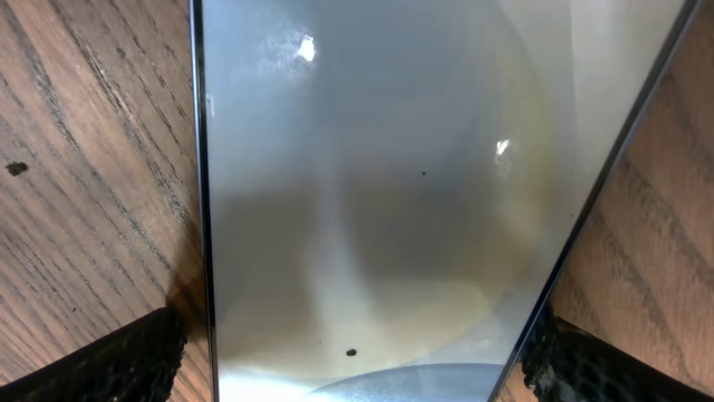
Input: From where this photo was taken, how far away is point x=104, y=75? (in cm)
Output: 6.9 centimetres.
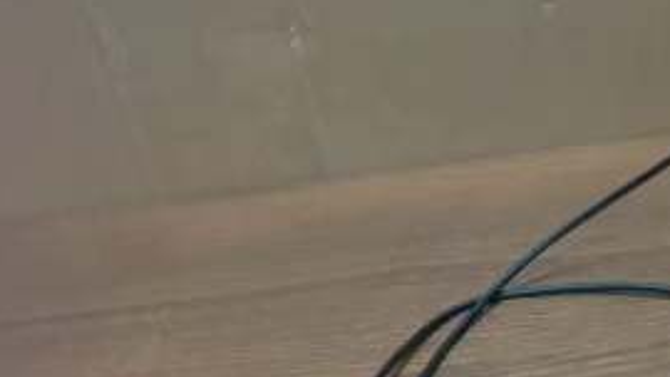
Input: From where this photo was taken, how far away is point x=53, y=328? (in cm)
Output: 55.5 centimetres.
